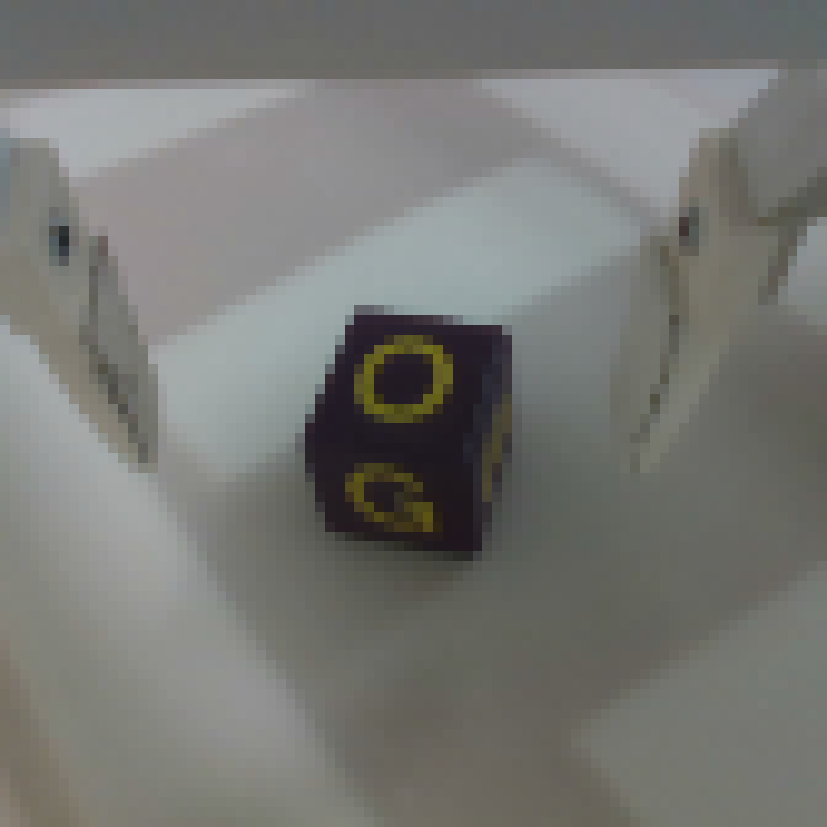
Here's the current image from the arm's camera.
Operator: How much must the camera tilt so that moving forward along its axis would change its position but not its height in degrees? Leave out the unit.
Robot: 50
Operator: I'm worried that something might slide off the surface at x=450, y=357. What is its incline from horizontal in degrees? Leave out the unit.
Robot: 3
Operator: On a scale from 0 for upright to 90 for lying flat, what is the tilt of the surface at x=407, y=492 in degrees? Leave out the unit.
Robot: 3
